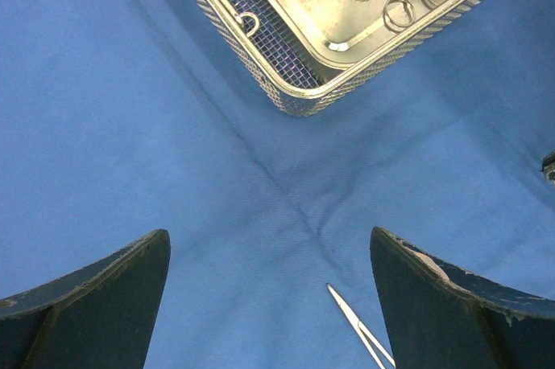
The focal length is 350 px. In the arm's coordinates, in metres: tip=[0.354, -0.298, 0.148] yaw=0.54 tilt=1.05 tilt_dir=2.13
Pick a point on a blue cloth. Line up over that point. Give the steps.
Blue cloth: at (109, 134)
Going straight down, the gripper lands at: (277, 243)
Gap right in the picture ~ -0.139 m
Gap up in the picture ~ 0.093 m
Picture right, in the arm's axes = (cos(yaw), sin(yaw)) = (cos(0.54), sin(0.54)) = (0.858, 0.514)
Picture up, in the arm's axes = (-sin(yaw), cos(yaw)) = (-0.514, 0.858)
Move = gap right * picture right + gap up * picture up = -0.139 * (0.858, 0.514) + 0.093 * (-0.514, 0.858) = (-0.167, 0.008) m
New position = tip + move = (0.354, -0.298) + (-0.167, 0.008) = (0.187, -0.290) m
Length of the move = sqrt((-0.167)**2 + 0.008**2) = 0.167 m
Already lined up (within 0.02 m)? 0.167 >= 0.02, so no
